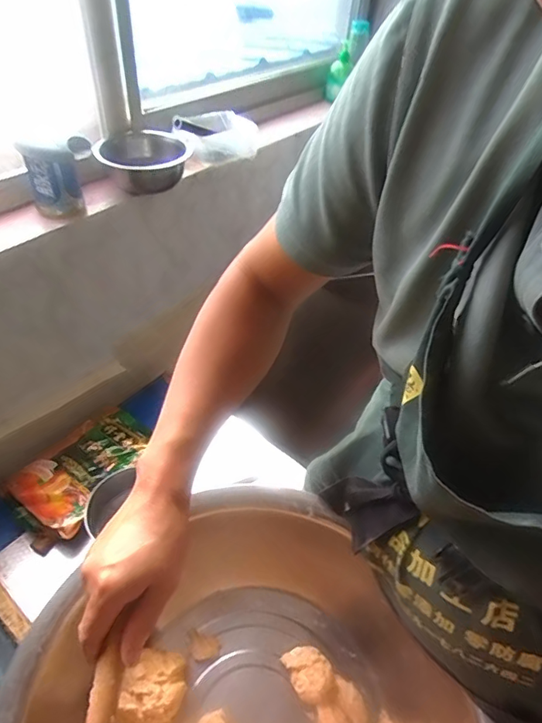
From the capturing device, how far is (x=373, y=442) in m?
0.44

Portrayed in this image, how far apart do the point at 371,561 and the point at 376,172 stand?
1.068ft

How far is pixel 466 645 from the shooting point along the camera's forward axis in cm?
35.9

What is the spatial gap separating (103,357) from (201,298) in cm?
28.0

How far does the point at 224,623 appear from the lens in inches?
23.42

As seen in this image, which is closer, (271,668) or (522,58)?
(522,58)

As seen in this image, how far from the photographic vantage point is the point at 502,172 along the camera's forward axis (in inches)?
9.16

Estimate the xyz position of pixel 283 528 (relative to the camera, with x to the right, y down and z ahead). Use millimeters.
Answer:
(17, 226, 639)

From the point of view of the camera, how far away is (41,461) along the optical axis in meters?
0.94

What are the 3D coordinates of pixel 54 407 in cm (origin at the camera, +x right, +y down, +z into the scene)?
(-45.2, 9.6, 98.1)

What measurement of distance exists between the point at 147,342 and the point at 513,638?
0.91 m

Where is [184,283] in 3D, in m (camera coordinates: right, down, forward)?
(-0.204, -0.183, 1.103)

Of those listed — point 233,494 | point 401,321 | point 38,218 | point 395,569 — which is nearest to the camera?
point 401,321

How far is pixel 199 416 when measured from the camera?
414 millimetres

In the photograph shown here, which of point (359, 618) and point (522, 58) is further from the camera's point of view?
point (359, 618)

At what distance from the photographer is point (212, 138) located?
101.6 cm

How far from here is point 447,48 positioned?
24.9cm

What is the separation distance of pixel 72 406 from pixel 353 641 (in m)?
0.73

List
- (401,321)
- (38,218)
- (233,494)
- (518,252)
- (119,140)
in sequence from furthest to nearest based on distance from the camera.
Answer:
(119,140) → (38,218) → (233,494) → (401,321) → (518,252)

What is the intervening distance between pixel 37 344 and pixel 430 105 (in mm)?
839

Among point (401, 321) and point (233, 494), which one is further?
point (233, 494)

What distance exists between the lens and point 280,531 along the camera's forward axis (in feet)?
2.09

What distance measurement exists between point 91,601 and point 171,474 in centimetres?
10.9
